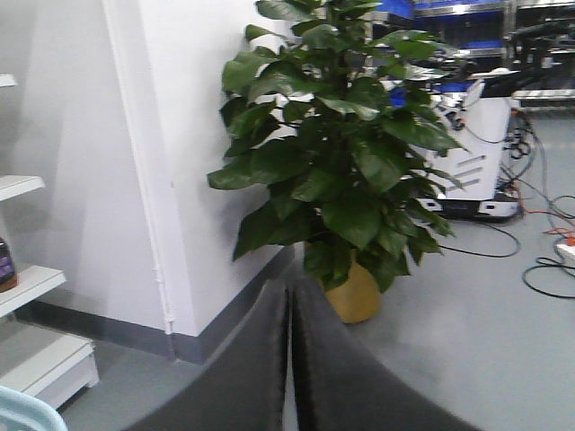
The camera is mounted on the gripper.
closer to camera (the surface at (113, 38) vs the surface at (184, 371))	the surface at (113, 38)
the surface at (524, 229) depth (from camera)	8 ft
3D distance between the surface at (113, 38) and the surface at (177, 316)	3 ft
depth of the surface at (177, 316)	5 ft
